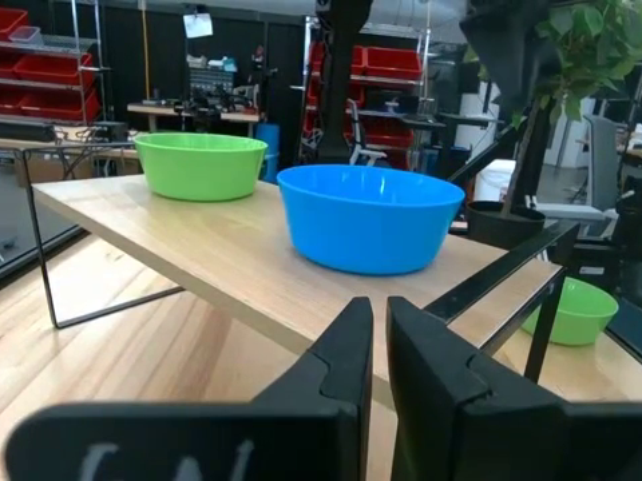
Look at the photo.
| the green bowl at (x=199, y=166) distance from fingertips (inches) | 11.6 |
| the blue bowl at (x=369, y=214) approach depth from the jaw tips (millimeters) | 124 |
